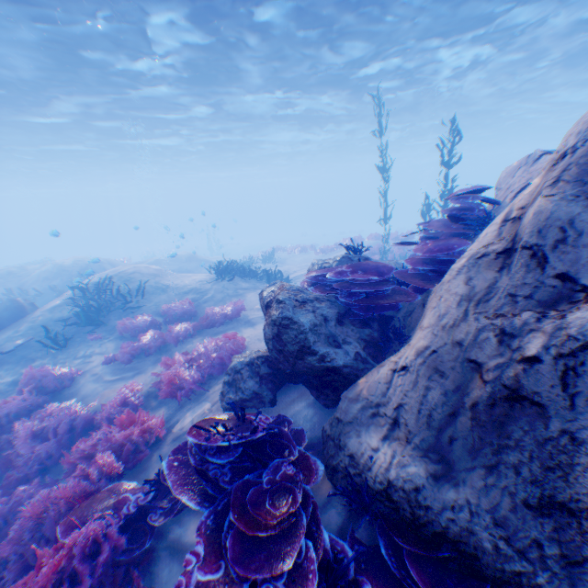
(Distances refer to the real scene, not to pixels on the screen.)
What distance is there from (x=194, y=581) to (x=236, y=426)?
4.27 feet

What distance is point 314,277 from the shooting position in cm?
608

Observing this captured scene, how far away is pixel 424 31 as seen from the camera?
14.0 m

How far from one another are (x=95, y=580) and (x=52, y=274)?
20.7m

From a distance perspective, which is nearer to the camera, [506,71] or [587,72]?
[506,71]

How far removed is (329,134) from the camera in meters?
33.0

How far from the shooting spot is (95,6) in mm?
10484

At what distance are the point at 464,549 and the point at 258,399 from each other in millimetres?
3267

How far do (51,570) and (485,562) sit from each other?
14.2 ft

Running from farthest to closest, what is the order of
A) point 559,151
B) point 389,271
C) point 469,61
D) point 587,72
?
point 587,72, point 469,61, point 389,271, point 559,151

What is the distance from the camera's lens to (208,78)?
16.8 m

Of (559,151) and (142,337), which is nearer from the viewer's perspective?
(559,151)

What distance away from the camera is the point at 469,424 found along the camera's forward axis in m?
2.73

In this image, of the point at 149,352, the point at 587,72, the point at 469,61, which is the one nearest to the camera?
the point at 149,352

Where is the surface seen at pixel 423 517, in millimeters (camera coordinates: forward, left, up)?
(2676, -1175, -2036)

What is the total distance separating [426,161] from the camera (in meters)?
67.2

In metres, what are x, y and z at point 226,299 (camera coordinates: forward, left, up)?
(11.82, 2.71, -0.24)

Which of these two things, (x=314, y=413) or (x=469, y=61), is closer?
(x=314, y=413)

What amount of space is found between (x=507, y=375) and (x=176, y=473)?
394cm

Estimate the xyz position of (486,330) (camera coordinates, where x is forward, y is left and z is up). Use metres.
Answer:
(2.87, -1.88, -0.35)

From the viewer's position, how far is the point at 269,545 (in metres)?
2.54

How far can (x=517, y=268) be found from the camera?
292 centimetres

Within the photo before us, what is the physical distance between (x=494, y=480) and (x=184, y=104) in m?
24.9
